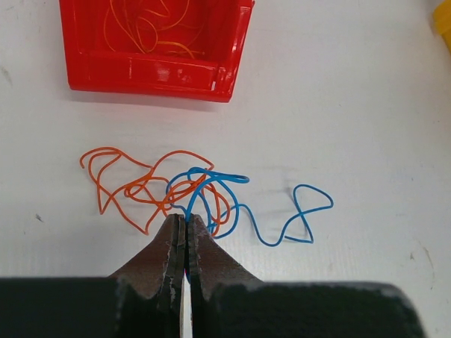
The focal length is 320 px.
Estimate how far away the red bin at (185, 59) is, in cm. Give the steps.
Real size ≈ 12.3 cm
Opposite edges: (65, 51), (241, 51)
Size in pixels = 241 − 65 = 176 px
Depth = focal length × real size ÷ size in pixels = 320 × 12.3 ÷ 176 = 22.4 cm
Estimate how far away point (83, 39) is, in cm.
22.5
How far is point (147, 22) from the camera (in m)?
0.270
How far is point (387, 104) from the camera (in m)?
0.309
